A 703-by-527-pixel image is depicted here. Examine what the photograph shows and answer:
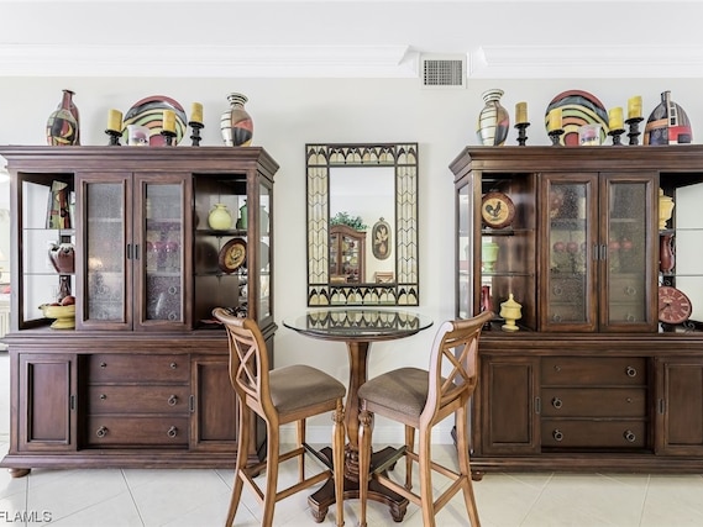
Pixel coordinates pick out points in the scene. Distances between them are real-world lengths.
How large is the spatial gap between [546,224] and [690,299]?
1.34 m

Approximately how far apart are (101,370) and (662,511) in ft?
11.0

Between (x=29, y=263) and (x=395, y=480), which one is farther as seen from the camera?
(x=29, y=263)

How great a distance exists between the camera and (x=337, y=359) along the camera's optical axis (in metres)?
2.74

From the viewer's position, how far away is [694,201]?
2.48 meters

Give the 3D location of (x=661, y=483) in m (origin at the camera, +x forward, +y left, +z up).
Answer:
(2.14, -1.89, -1.34)

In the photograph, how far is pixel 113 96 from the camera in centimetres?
275

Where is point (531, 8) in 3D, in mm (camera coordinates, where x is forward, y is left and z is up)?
(2163, -1099, 1553)

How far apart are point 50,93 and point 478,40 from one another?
3.14 meters

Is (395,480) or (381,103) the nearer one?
(395,480)

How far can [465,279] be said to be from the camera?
2.45 m

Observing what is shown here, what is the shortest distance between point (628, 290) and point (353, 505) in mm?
2086

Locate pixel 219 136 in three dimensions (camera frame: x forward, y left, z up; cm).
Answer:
(275, 98, 95)

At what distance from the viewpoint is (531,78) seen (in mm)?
2629

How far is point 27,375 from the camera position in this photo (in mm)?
2296

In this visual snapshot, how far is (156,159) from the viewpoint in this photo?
2.26 m

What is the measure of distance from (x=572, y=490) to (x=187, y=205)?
288 centimetres

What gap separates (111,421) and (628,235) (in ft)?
11.3

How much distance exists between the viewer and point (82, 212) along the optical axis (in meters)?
2.30

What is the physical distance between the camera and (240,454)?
1833 mm

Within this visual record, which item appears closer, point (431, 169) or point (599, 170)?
point (599, 170)
